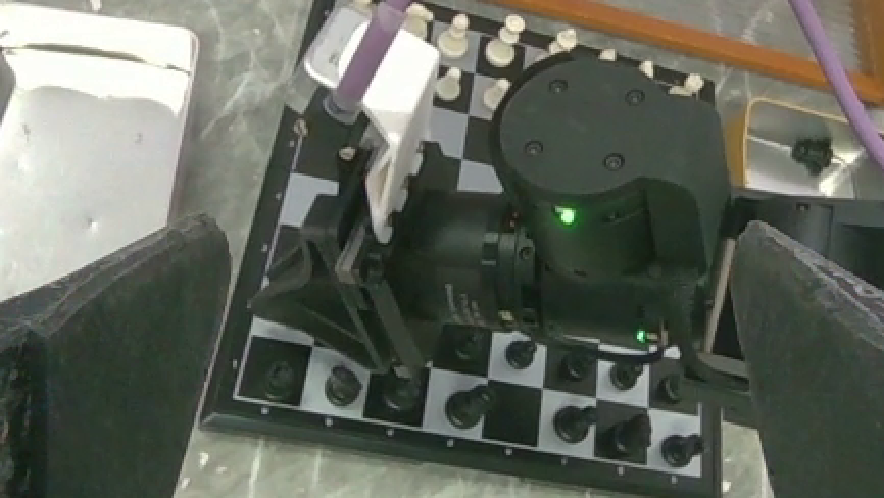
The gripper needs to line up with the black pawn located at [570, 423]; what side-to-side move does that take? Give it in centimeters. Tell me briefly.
About 4 centimetres right.
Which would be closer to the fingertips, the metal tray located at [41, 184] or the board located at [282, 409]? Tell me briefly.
the board
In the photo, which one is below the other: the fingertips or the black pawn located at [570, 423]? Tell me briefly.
The black pawn located at [570, 423] appears below the fingertips in the photo.
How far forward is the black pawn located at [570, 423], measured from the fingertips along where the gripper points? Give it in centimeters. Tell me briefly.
About 9 centimetres, forward only.
